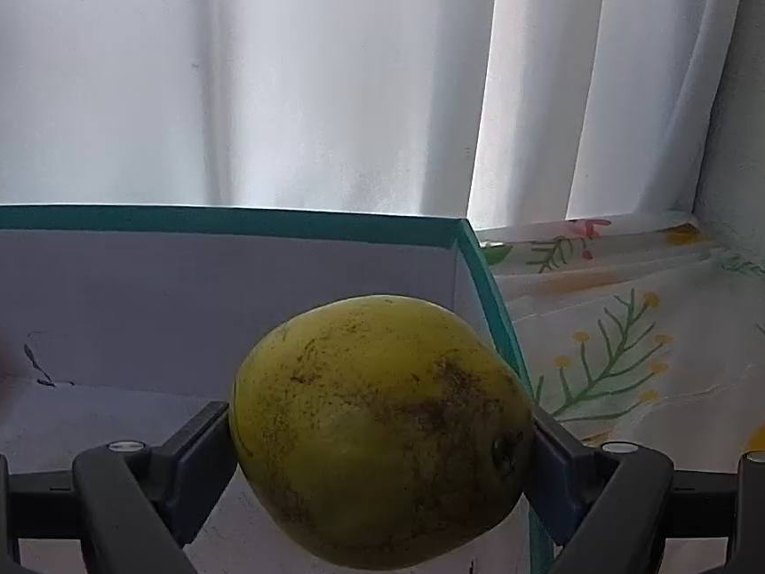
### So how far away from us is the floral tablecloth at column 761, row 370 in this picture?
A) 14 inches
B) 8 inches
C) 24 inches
A) 14 inches

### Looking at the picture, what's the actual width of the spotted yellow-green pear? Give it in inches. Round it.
2 inches.

